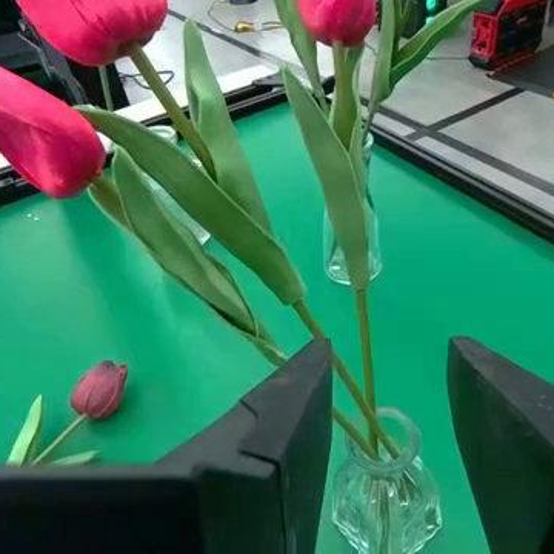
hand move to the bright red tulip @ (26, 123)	left: 10 cm, up: 5 cm, forward: 4 cm
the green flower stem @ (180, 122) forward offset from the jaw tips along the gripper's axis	8 cm
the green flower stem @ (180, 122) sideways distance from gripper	left: 7 cm
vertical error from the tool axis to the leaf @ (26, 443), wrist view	down: 19 cm
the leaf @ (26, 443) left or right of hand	left
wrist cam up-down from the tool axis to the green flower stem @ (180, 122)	up: 4 cm
